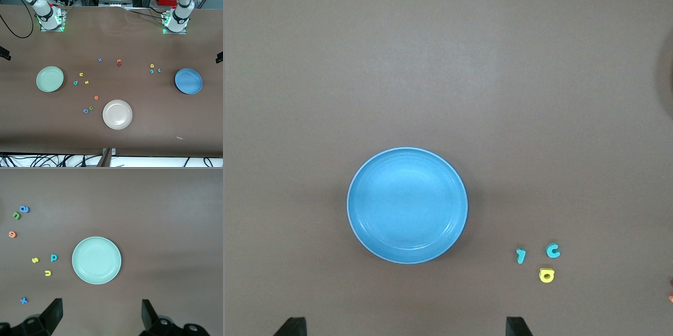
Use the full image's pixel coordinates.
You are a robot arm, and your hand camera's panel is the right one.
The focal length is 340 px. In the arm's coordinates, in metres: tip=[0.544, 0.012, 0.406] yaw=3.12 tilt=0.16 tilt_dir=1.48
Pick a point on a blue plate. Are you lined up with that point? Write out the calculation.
Blue plate: at (408, 205)
Spot straight below the gripper: (424, 173)
Offset right in the image ≈ -0.030 m
Offset up in the image ≈ -0.056 m
Image right, in the arm's axes = (cos(yaw), sin(yaw)) = (cos(3.12), sin(3.12)) = (-1.000, 0.022)
Image up, in the arm's axes = (-sin(yaw), cos(yaw)) = (-0.022, -1.000)
Move = offset right * image right + offset up * image up = -0.030 * (-1.000, 0.022) + (-0.056) * (-0.022, -1.000) = (0.031, 0.055) m
Target = tip + move = (0.544, 0.012) + (0.031, 0.055) = (0.575, 0.067) m
Distance to move = sqrt(0.031^2 + 0.055^2) = 0.063 m
Lined up (within 0.02 m)? 0.063 >= 0.02, so no
